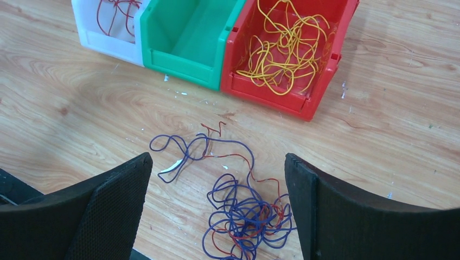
For the small white scrap at pixel column 179, row 161 to end up at the red plastic bin at pixel column 298, row 104, does it shift right or left?
Answer: right
Which side is the white bin at pixel column 119, row 45 on compared to the red plastic bin at pixel column 298, row 104 in the image, right or left?
Answer: left
Ignoring left and right, is the small white scrap at pixel column 179, row 161 up or down from the white bin at pixel column 119, row 45 in the picture?
Answer: down
